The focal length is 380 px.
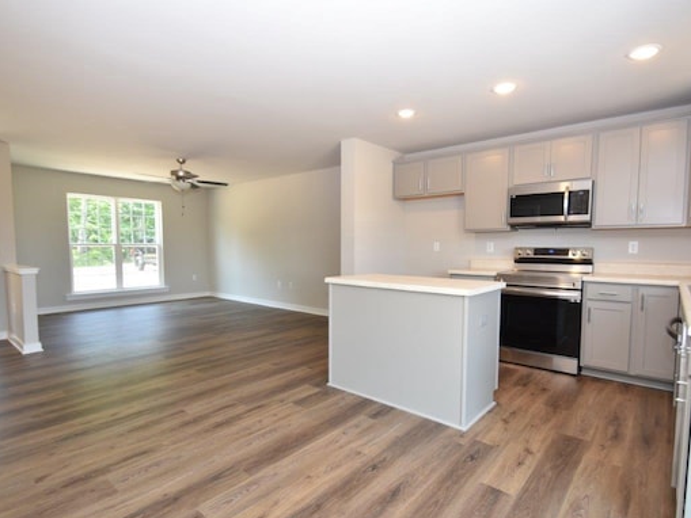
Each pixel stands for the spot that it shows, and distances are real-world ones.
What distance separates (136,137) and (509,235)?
4.32 metres

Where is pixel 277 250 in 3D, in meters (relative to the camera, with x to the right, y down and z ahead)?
(-1.21, -0.16, 6.94)

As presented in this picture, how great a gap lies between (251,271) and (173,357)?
3514 millimetres

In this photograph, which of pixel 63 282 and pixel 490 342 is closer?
pixel 490 342

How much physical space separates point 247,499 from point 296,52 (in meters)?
2.48

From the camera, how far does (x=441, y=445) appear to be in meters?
2.25

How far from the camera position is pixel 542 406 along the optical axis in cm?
273

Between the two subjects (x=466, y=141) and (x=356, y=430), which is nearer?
(x=356, y=430)

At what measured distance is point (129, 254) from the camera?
753cm

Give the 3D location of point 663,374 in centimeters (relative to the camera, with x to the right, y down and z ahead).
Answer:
(254, 93, 288)

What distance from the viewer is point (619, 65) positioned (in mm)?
2373

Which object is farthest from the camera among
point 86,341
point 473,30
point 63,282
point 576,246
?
point 63,282

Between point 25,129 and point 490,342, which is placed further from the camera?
point 25,129

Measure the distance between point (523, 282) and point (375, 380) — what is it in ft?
5.75

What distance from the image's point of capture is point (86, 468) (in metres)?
2.13

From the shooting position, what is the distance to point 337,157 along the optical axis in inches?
205

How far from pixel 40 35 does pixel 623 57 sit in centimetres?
348

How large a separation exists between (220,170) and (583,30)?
5.36 metres

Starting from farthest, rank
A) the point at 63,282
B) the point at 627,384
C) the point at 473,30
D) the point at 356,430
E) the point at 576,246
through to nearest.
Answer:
the point at 63,282 > the point at 576,246 > the point at 627,384 > the point at 356,430 > the point at 473,30

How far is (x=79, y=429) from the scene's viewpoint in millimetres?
2563

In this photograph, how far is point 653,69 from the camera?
2.42 metres

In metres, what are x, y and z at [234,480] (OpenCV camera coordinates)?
(-0.57, 1.14, 1.98)

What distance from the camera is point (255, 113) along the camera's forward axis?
11.4ft
